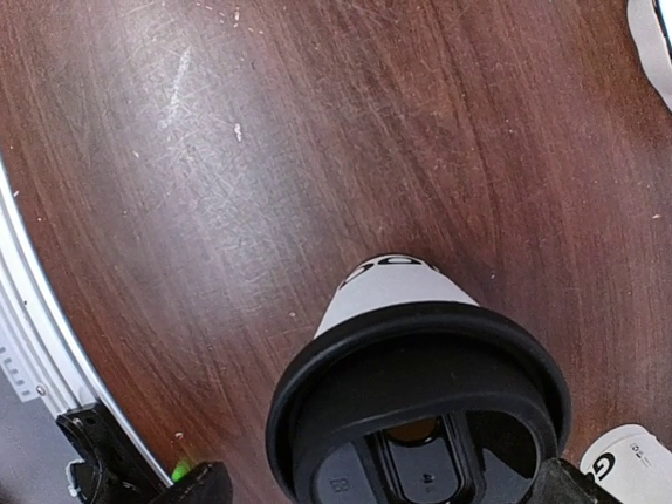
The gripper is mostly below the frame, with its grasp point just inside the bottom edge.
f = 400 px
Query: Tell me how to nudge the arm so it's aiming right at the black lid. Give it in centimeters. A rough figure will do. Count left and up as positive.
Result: [-1, +3]
